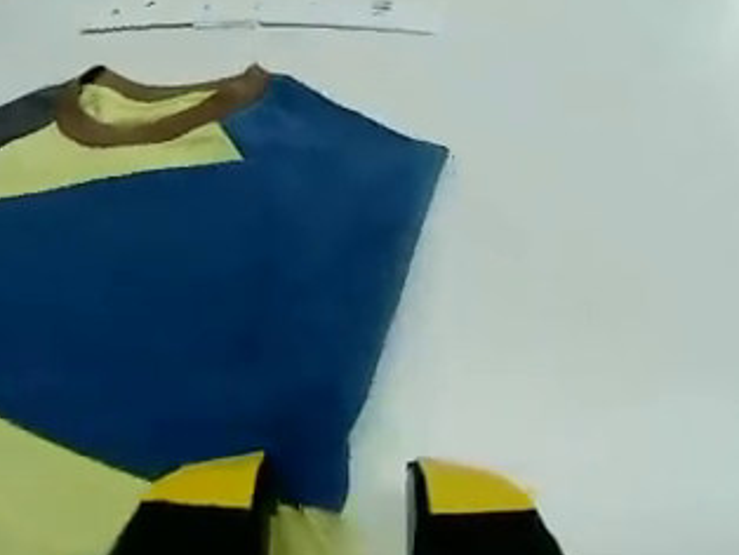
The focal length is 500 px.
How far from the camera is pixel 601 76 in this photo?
254mm

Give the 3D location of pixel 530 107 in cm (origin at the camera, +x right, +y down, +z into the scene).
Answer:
(8.4, -8.5, 23.4)

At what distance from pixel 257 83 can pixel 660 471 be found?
0.251 metres

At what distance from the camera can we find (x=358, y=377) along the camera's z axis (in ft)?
0.488

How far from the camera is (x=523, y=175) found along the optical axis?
204mm

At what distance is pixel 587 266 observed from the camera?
0.174 meters

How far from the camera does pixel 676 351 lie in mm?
150

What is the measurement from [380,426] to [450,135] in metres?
0.139

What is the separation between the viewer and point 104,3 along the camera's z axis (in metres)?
0.367

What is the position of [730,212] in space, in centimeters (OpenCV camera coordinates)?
(17.2, -2.5, 18.8)

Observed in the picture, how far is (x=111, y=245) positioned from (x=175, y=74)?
14.3 cm

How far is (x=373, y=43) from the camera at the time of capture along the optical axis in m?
0.278

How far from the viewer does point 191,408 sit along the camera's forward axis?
0.143 m

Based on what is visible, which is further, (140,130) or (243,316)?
(140,130)

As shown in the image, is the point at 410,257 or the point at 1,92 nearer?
the point at 410,257

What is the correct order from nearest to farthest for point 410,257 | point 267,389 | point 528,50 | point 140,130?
1. point 267,389
2. point 410,257
3. point 140,130
4. point 528,50

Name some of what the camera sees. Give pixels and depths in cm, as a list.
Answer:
- thin pale strip [255, 12]: 31.4 cm
- collar [149, 107]: 23.9 cm
- blue sleeve [137, 288]: 16.9 cm

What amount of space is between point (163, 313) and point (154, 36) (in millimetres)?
253
